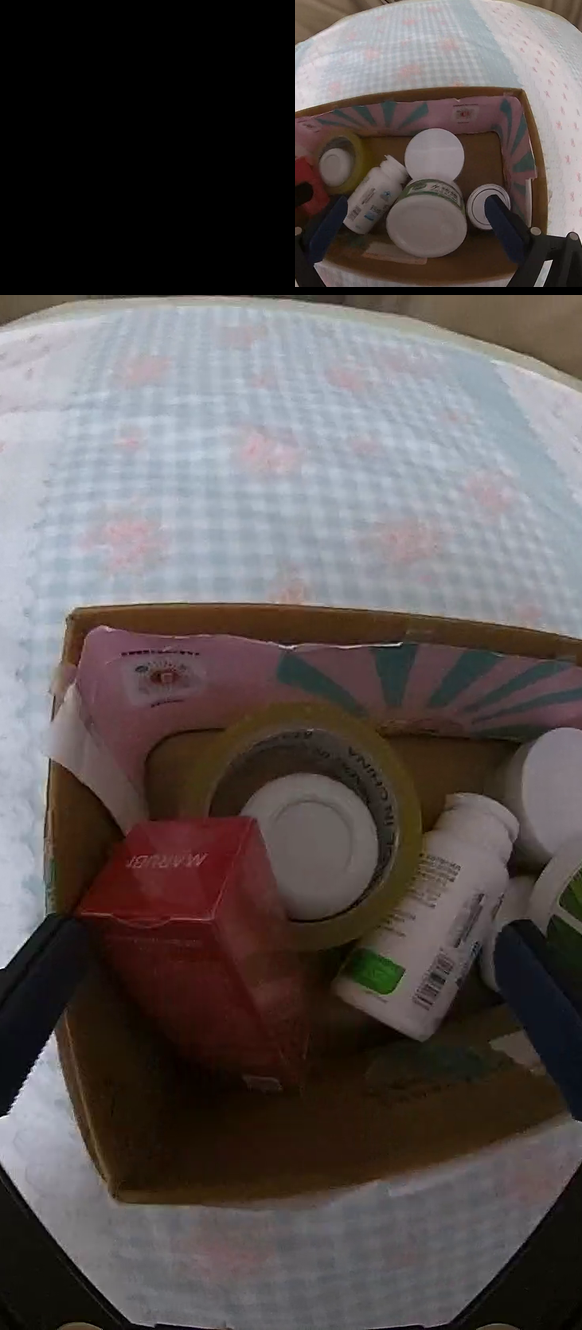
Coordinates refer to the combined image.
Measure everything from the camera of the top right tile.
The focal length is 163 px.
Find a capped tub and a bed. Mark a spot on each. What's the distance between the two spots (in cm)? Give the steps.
Capped tub: at (434, 151), depth ≈ 16.7 cm
Bed: at (441, 49), depth ≈ 27.5 cm
Difference across the image ≈ 20.2 cm
Depth difference = 27.5 − 16.7 = 10.8 cm
Total distance = √(difference across the image² + depth difference²) = √(20.2² + 10.8²) = 22.9 cm
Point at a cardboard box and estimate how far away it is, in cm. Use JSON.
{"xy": [537, 154], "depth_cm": 10.8}
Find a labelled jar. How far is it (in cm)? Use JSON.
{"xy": [428, 223], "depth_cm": 11.6}
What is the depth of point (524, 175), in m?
0.13
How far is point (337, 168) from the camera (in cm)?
19.6
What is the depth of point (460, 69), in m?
0.25
